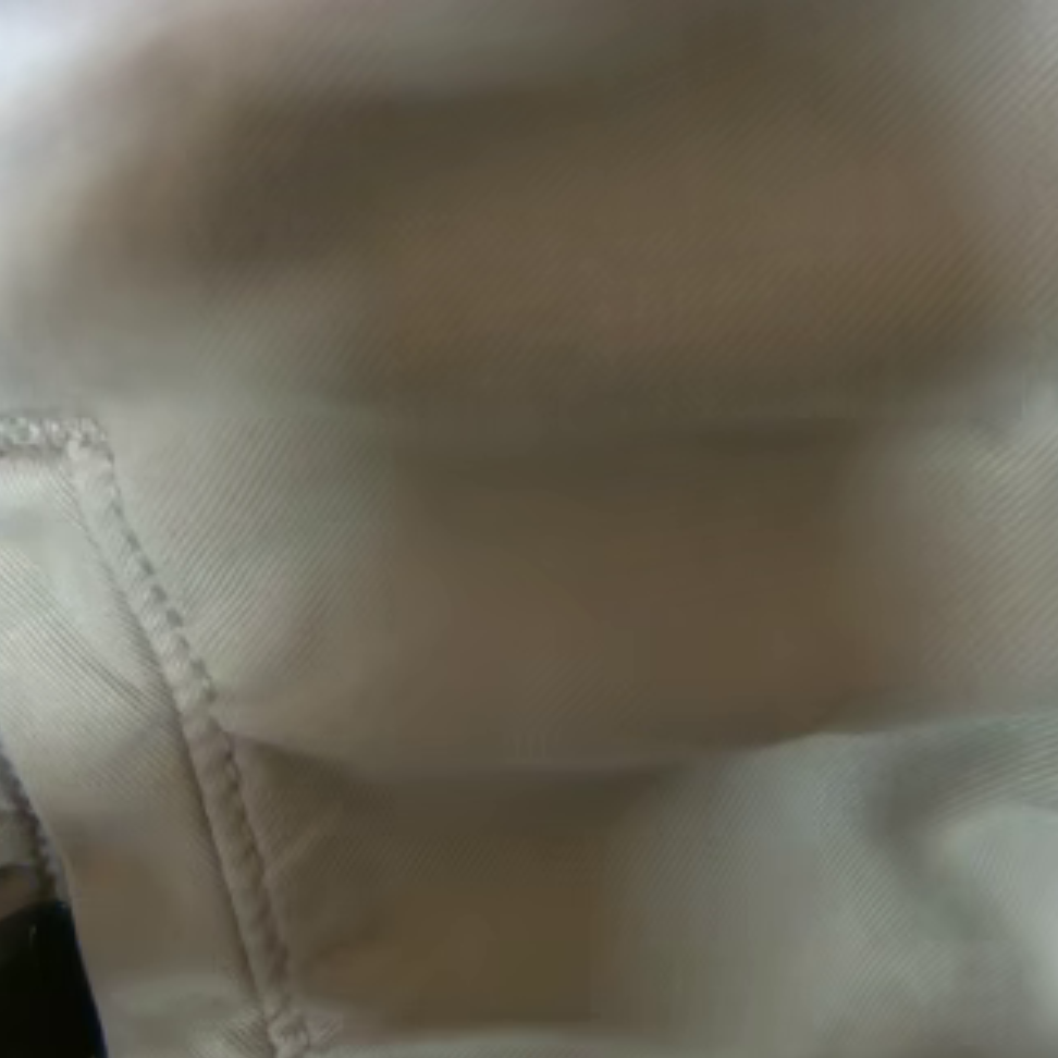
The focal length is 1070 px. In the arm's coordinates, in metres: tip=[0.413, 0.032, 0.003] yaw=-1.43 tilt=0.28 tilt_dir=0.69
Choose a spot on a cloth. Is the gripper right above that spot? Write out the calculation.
Cloth: at (491, 582)
Where the gripper would land: (596, 966)
Gap right in the image ≈ -0.007 m
Gap up in the image ≈ 0.036 m
Image right, in the arm's axes = (cos(yaw), sin(yaw)) = (cos(-1.43), sin(-1.43)) = (0.140, -0.990)
Image up, in the arm's axes = (-sin(yaw), cos(yaw)) = (0.990, 0.140)
Move = gap right * image right + gap up * image up = -0.007 * (0.140, -0.990) + 0.036 * (0.990, 0.140) = (0.035, 0.012) m
New position = tip + move = (0.413, 0.032) + (0.035, 0.012) = (0.448, 0.044) m
Length of the move = sqrt(0.035^2 + 0.012^2) = 0.037 m
Lined up (within 0.02 m)? 0.037 >= 0.02, so no
